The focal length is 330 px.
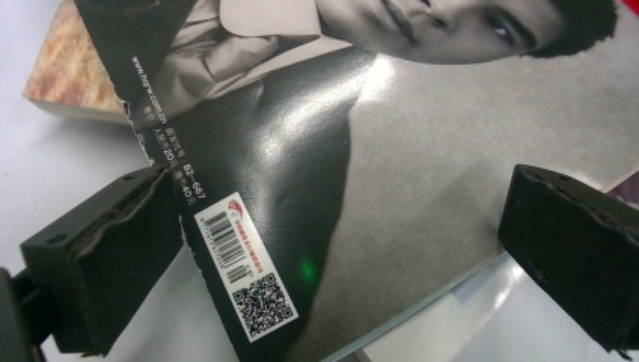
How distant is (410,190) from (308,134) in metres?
0.032

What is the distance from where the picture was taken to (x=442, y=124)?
96 millimetres

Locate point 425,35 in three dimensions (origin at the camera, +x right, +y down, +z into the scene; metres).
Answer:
(0.036, -0.048, 0.107)

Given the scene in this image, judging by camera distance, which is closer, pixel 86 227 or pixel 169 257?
pixel 86 227

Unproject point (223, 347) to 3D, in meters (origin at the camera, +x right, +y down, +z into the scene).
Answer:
(-0.029, 0.051, 0.099)

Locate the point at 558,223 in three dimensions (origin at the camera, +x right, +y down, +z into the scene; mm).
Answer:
(52, 9, 69)

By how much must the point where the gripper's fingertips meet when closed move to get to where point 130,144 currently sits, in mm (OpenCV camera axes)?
(-80, -20, 8)

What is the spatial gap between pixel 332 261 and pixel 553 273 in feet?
0.163

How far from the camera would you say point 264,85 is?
0.309 feet

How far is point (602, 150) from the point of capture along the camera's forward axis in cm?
10.1

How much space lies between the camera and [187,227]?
0.083 meters

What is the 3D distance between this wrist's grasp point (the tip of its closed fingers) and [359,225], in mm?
28

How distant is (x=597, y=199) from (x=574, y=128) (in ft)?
0.154

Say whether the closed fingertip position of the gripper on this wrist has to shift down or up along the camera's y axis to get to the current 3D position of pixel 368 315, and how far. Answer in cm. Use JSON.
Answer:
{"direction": "down", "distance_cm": 2.7}

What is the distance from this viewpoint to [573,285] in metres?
0.067

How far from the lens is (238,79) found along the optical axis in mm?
94

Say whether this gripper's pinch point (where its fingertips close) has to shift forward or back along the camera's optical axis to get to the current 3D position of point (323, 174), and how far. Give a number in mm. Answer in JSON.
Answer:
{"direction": "back", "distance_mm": 25}

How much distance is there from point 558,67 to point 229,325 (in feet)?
0.422

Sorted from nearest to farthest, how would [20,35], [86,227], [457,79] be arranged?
[86,227]
[457,79]
[20,35]

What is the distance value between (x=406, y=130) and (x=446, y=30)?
44 mm

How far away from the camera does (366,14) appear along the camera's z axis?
107mm

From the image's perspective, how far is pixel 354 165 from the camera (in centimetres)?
8.9

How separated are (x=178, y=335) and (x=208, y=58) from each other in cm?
8.4

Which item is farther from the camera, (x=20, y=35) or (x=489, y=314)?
(x=20, y=35)

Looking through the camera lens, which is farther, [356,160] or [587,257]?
[356,160]

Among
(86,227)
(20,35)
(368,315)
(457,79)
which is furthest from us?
(20,35)

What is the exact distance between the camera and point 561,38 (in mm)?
115
